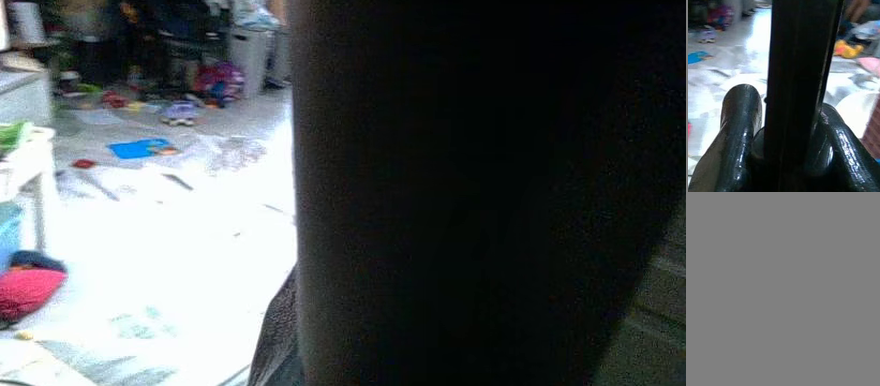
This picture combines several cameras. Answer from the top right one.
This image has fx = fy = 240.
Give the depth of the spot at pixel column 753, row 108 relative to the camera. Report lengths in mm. 84 millimetres
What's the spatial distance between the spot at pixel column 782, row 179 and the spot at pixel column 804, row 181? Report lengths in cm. 0.6 centimetres
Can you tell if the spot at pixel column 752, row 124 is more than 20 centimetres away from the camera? no
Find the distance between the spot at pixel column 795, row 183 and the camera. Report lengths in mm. 61 millimetres
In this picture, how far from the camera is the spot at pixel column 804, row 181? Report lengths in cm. 6.1 centimetres
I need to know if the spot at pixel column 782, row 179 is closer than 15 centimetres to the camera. yes
